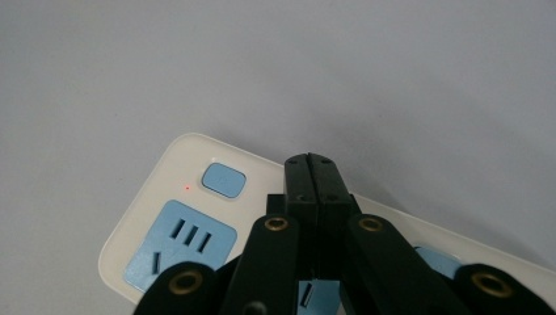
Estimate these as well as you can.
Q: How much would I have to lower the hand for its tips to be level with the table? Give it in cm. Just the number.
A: 3.1
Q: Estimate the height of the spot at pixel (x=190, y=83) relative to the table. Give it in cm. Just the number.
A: 0.0
